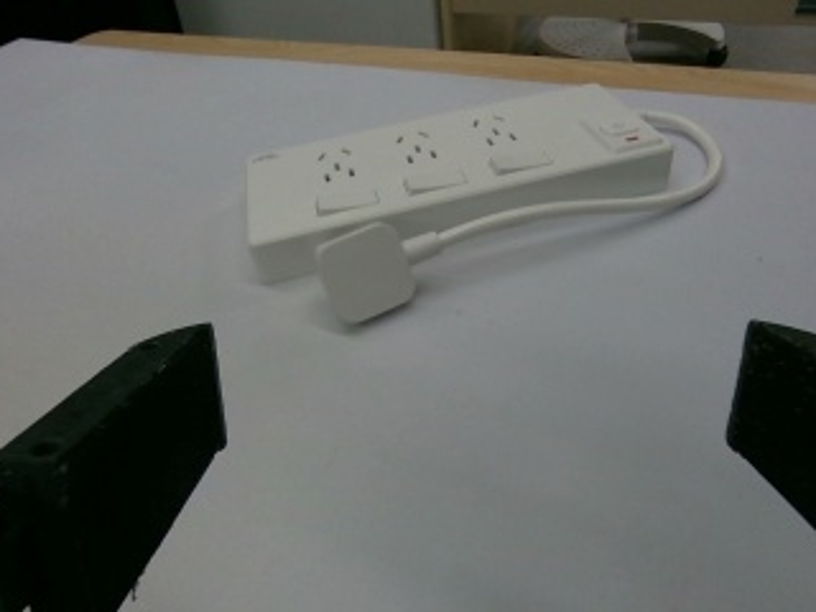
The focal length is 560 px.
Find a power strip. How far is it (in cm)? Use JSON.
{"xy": [419, 174], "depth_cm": 27.8}
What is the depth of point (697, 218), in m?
0.271
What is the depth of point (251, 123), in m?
0.397
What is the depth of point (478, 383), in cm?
21.3
